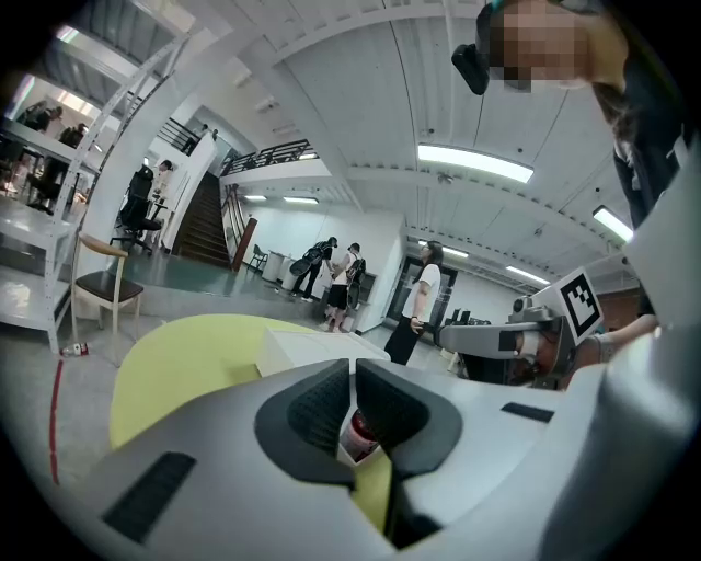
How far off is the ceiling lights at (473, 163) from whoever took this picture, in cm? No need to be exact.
about 122 centimeters
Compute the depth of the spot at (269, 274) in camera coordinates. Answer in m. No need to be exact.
about 3.84 meters
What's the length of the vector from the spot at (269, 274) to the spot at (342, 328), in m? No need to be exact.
about 2.23 meters
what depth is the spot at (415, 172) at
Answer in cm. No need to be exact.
about 216 centimeters
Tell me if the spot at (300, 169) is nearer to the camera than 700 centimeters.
yes
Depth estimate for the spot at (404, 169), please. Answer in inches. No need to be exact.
about 88 inches
